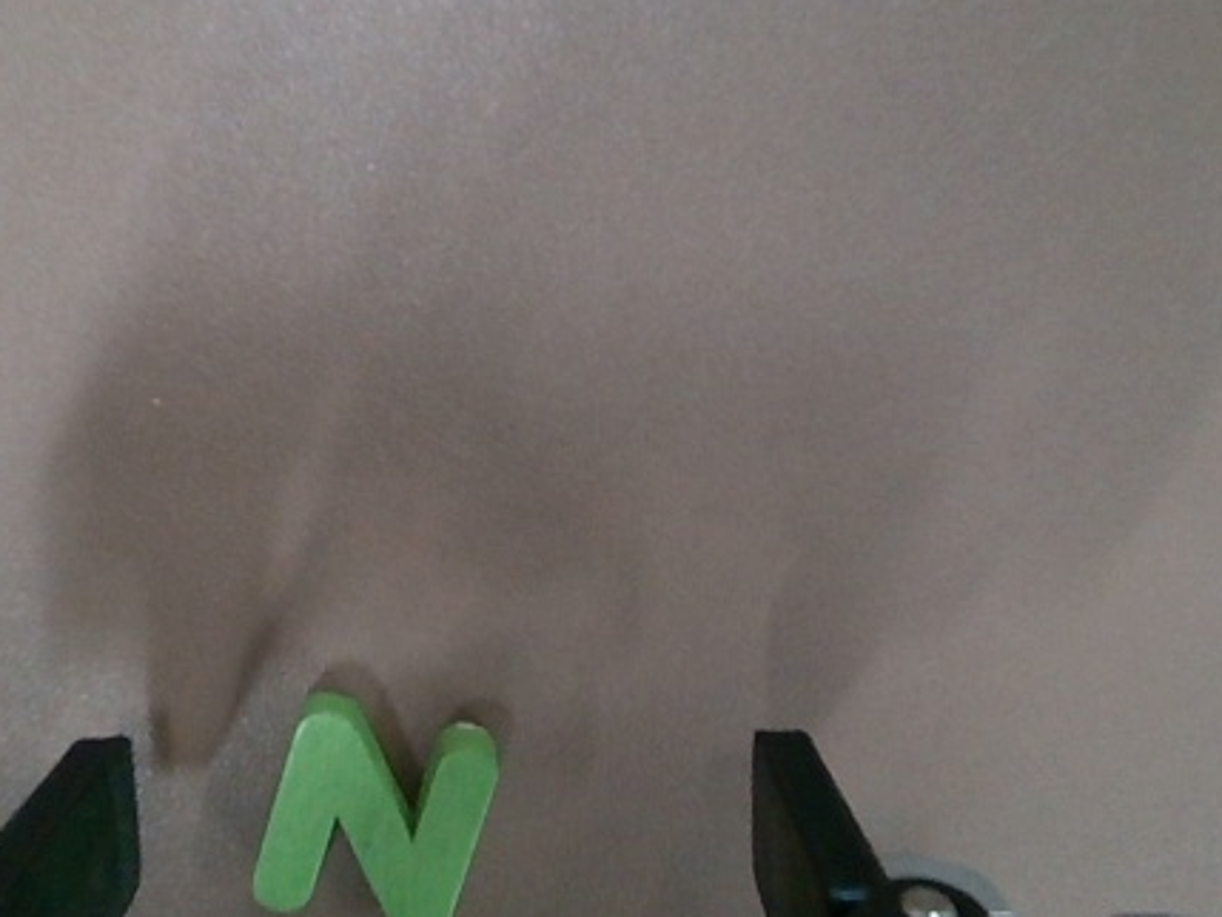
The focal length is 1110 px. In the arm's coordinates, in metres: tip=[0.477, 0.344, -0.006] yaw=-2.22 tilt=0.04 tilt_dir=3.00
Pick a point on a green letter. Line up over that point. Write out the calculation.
Green letter: at (334, 778)
Spot straight below the gripper: (443, 758)
Offset right in the image: about -0.015 m
Offset up in the image: about 0.001 m
Image right, in the arm's axes = (cos(yaw), sin(yaw)) = (cos(-2.22), sin(-2.22)) = (-0.605, -0.797)
Image up, in the arm's axes = (-sin(yaw), cos(yaw)) = (0.797, -0.605)
Move = offset right * image right + offset up * image up = -0.015 * (-0.605, -0.797) + 0.001 * (0.797, -0.605) = (0.010, 0.011) m
Target = tip + move = (0.477, 0.344) + (0.010, 0.011) = (0.487, 0.355) m
Length of the move = sqrt(0.010^2 + 0.011^2) = 0.015 m
Lined up before the move (within 0.02 m)? 0.015 < 0.02, so yes
